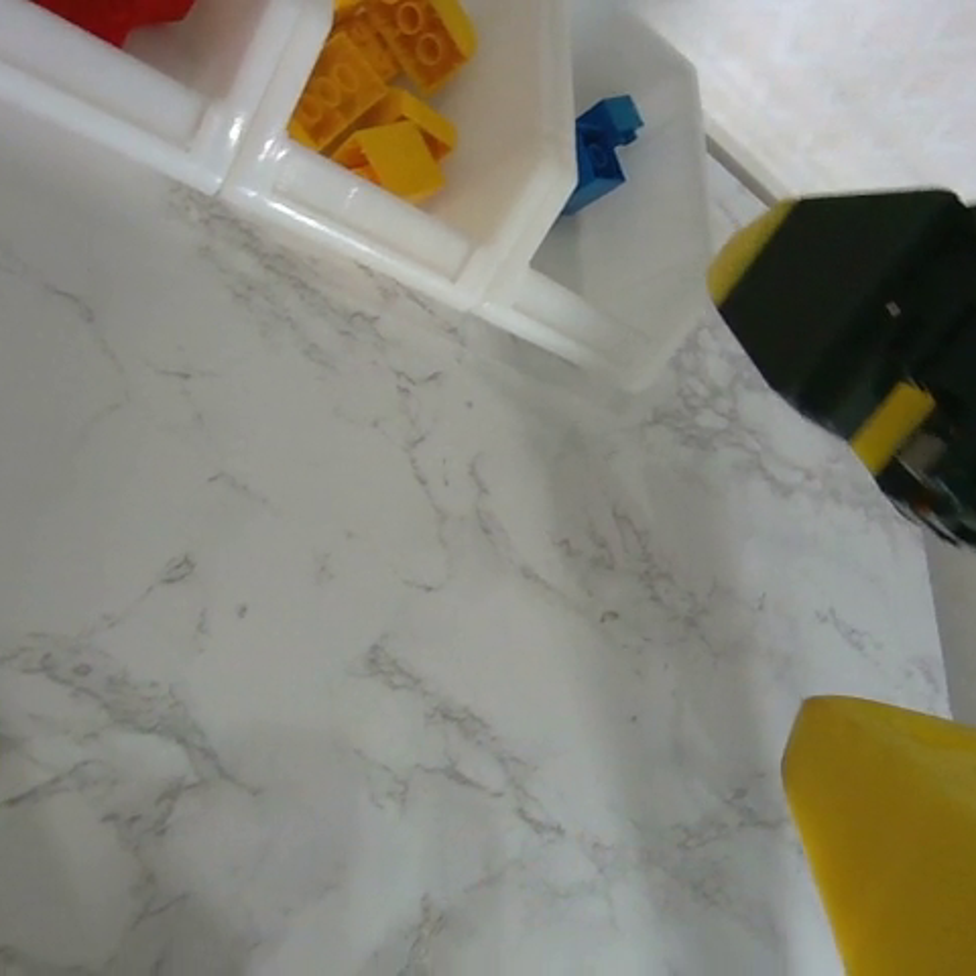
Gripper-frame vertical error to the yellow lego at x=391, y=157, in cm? Up: 2.8 centimeters.
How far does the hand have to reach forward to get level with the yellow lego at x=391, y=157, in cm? 28.9 centimeters.
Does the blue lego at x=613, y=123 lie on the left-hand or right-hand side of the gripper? Right.
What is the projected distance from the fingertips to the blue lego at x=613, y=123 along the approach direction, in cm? 39.6 centimeters.
